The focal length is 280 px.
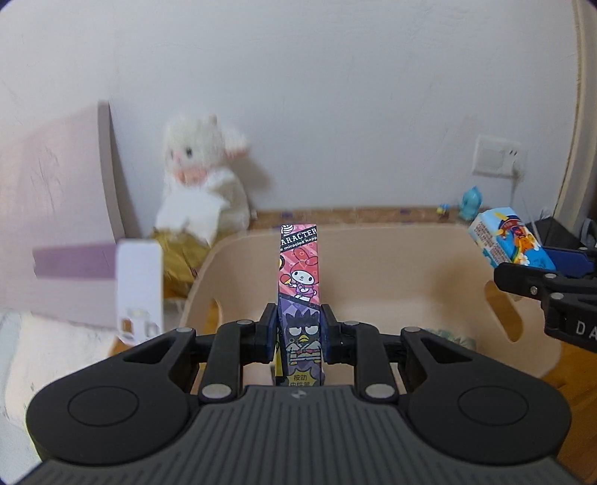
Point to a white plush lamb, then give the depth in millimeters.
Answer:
[201, 175], 417 millimeters

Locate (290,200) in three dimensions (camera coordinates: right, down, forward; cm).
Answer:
(-2.2, -9.2, 57.5)

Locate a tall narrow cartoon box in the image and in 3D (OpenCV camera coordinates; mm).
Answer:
[299, 276], at (-1, 17, 152)

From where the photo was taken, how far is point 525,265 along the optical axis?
0.128 metres

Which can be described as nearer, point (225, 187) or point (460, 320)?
point (460, 320)

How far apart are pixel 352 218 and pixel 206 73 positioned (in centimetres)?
40.1

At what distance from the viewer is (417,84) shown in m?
0.438

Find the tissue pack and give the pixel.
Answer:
(507, 243)

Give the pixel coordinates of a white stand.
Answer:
(139, 287)

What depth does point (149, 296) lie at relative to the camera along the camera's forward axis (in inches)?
10.36

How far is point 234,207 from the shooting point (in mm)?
467

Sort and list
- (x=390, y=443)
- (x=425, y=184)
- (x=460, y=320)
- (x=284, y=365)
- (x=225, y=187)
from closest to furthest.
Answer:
1. (x=390, y=443)
2. (x=284, y=365)
3. (x=460, y=320)
4. (x=225, y=187)
5. (x=425, y=184)

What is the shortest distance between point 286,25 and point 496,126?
19.45 inches

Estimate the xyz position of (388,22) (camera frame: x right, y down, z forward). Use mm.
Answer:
(161, -408, 371)

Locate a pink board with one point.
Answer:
[56,208]

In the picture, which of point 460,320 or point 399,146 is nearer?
point 460,320

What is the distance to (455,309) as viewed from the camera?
1.017 ft

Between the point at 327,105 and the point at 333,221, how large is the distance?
22.4 cm

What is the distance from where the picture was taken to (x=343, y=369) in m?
0.267

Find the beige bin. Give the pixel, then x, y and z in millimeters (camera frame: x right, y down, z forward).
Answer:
(388, 243), at (96, -2, 295)

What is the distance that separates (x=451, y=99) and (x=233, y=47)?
43.6 cm

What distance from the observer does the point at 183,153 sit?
1.308ft

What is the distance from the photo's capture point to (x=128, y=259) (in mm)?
267
